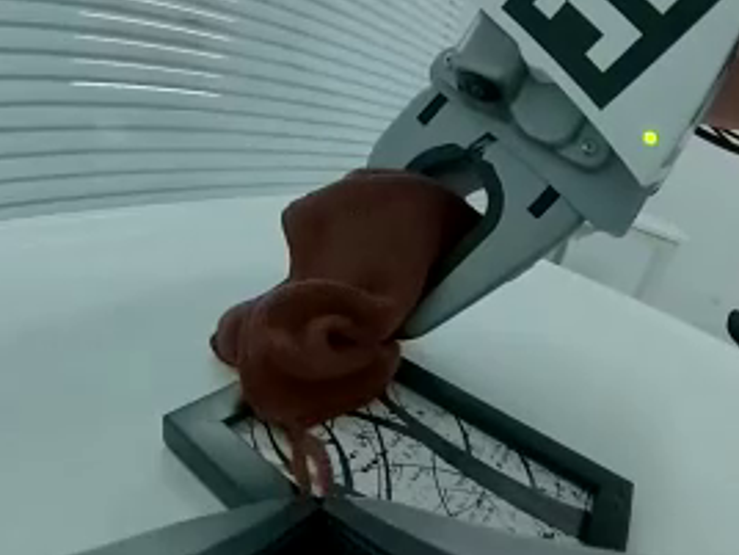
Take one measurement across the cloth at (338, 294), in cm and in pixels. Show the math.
Physical size ~ 12.1 cm
Opposite edges: (265, 419), (410, 174)
Size in pixels = sqrt((410 - 265)**2 + (419 - 174)**2) = 285 px
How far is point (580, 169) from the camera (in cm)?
14.2
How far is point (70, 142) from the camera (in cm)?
33.0
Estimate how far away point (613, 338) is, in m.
0.308
